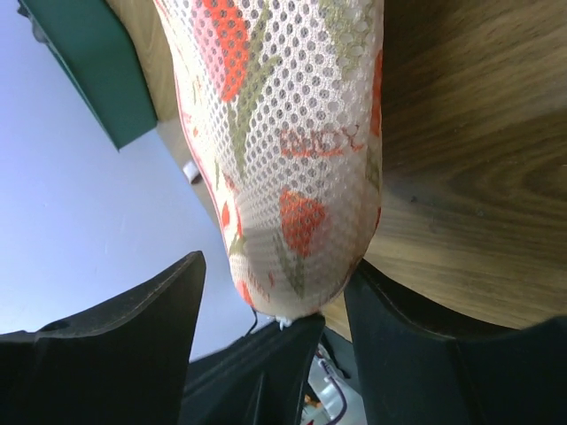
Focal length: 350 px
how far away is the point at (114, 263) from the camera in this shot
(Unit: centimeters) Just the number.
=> 71.3
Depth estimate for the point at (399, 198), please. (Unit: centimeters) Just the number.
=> 16.9
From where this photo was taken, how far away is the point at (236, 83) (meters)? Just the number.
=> 0.098
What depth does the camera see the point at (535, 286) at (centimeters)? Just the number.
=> 13.0
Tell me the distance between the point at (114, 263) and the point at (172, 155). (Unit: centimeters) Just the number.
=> 25.4
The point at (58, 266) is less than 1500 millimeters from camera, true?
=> Yes
